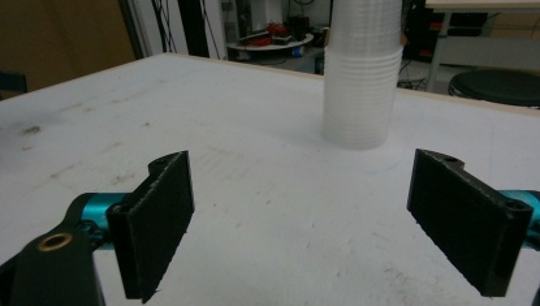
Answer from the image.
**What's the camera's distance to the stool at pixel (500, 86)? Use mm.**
906 millimetres

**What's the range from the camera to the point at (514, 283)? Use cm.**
15.9 centimetres

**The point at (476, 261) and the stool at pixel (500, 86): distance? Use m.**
1.110 metres

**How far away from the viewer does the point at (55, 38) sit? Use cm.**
152.2 centimetres

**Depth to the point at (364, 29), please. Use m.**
0.232 metres

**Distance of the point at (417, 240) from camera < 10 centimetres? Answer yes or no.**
no

